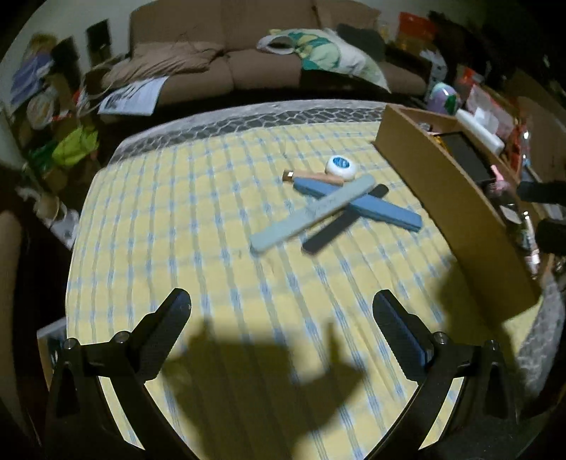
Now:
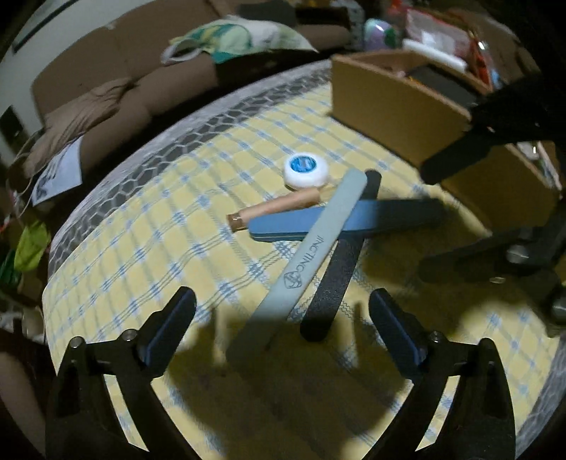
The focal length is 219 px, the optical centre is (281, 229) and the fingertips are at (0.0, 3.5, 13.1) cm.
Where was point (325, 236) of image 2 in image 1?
[338, 199]
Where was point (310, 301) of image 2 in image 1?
[314, 234]
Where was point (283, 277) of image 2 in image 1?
[304, 209]
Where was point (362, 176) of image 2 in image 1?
[374, 181]
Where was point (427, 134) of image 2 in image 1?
[432, 180]
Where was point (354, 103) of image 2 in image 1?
[390, 140]
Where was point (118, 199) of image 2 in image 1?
[200, 134]
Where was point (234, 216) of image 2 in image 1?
[288, 172]
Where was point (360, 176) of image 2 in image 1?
[372, 179]
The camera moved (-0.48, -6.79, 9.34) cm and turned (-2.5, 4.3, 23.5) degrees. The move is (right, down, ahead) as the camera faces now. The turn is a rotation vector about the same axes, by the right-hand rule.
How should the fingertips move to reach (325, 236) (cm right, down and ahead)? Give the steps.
Same point in image 1: (338, 199)
Lens distortion: small
With the camera's turn undone = (338, 199) rotated by (2.5, -4.3, -23.5) degrees = (303, 173)
Shift in y = 173 − 236 = -63 px
Pixels from centre = 173 − 229 = -56 px
Depth = (focal length × move down − pixels from centre × move ahead) / shift = (219 × (-6.79) − (-56) × 9.34) / (-63) = (-1487.01 − (-523.04)) / (-63) = -963.97 / (-63) = 15.3 cm
Right of the camera = (x − centre x) × depth / focal length = (325 − 281) × 15.3 / 219 = 3.1 cm
Down from the camera = (y − centre y) × depth / focal length = (236 − 229) × 15.3 / 219 = 0.5 cm
From the fingertips = (right, down, depth) − fingertips = (3.1, 0.5, 15.3) − (0.0, 3.5, 13.1) = (3.1, -3.0, 2.2) cm
If I closed now, would that point be between the fingertips? no
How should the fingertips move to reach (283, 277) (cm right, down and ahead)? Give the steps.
Same point in image 1: (304, 209)
Lens distortion: small
With the camera's turn undone = (304, 209) rotated by (2.5, -4.3, -23.5) degrees = (276, 195)
Shift in y = 195 − 277 = -82 px
Pixels from centre = 195 − 229 = -34 px
Depth = (focal length × move down − pixels from centre × move ahead) / shift = (219 × (-6.79) − (-34) × 9.34) / (-82) = (-1487.01 − (-317.56)) / (-82) = -1169.45 / (-82) = 14.3 cm
Right of the camera = (x − centre x) × depth / focal length = (283 − 281) × 14.3 / 219 = 0.1 cm
Down from the camera = (y − centre y) × depth / focal length = (277 − 229) × 14.3 / 219 = 3.1 cm
From the fingertips = (right, down, depth) − fingertips = (0.1, 3.1, 14.3) − (0.0, 3.5, 13.1) = (0.1, -0.4, 1.2) cm
If I closed now, would that point be between the fingertips? maybe
